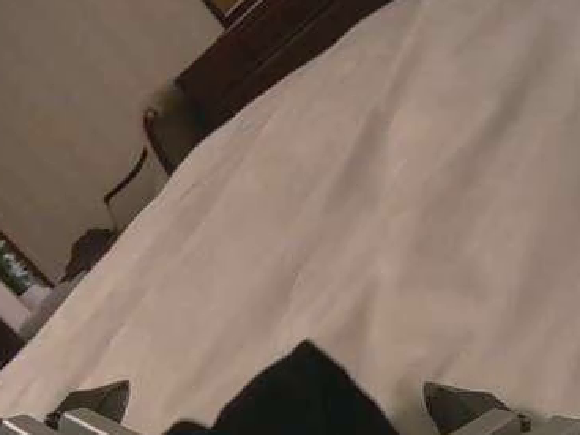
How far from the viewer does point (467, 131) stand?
0.36 meters

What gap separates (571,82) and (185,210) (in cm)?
57.0

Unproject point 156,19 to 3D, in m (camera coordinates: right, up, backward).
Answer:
(-0.733, 1.083, -3.405)

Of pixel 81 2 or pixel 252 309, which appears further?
pixel 81 2

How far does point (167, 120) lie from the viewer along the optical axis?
9.885ft

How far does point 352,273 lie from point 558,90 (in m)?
0.14

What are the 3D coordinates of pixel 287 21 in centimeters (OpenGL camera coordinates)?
(-1.4, 87.5, -281.8)

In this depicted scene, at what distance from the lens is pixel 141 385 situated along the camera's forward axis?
40.5cm

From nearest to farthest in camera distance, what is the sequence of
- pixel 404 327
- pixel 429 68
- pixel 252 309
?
pixel 404 327 < pixel 252 309 < pixel 429 68

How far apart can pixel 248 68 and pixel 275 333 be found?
2719 millimetres

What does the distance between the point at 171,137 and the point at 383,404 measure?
2919 mm

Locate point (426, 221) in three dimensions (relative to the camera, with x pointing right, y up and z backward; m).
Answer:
(0.067, -0.002, -0.313)

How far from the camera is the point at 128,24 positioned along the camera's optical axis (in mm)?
3449

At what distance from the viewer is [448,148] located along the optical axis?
35.6 centimetres

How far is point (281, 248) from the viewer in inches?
16.54

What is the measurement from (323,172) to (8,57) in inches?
147.68

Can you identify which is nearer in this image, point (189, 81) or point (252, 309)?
point (252, 309)

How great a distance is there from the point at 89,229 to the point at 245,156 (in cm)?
347.8

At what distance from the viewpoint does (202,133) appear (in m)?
3.25

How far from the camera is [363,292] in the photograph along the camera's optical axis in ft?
1.00

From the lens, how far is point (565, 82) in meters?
0.32

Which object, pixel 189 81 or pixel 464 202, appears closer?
pixel 464 202

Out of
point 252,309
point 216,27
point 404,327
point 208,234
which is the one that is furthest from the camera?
point 216,27
